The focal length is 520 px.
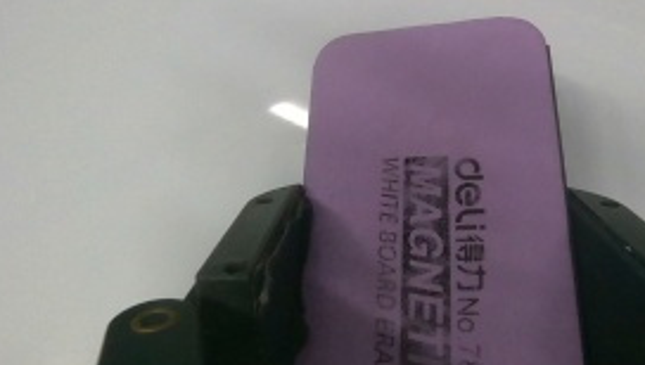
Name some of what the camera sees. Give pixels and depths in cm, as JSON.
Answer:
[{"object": "eraser", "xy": [446, 238], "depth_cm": 8.1}]

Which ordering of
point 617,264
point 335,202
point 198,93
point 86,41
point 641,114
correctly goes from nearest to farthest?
point 617,264 → point 335,202 → point 641,114 → point 198,93 → point 86,41

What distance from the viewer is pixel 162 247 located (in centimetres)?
13.9

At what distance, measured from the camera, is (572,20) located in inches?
5.38

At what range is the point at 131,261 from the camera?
0.457 ft

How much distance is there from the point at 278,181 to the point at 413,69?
0.056 m

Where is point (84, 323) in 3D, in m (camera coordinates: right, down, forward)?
(-0.060, 0.036, 0.135)

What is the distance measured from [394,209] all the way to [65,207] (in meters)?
0.107

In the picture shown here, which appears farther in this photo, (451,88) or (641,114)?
(641,114)

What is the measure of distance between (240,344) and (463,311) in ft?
0.109

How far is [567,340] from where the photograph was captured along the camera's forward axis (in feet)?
0.236

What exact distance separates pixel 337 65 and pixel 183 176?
0.066 metres

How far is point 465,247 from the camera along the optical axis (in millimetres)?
79

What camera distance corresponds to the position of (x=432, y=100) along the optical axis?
9.0 cm

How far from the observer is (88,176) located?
15.4 centimetres

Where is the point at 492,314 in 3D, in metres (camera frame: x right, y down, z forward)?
(0.026, 0.020, 0.075)

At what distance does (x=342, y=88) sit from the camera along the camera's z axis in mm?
97

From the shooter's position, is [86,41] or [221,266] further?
[86,41]
